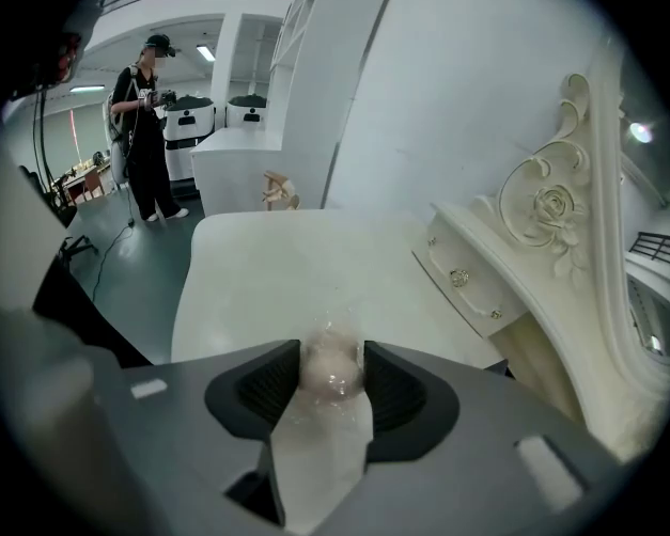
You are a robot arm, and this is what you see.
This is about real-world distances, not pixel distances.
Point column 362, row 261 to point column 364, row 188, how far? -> About 47.1 cm.
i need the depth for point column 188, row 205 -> About 142.7 cm.
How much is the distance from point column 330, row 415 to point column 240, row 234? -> About 23.1 cm.
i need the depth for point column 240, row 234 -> About 20.2 cm.
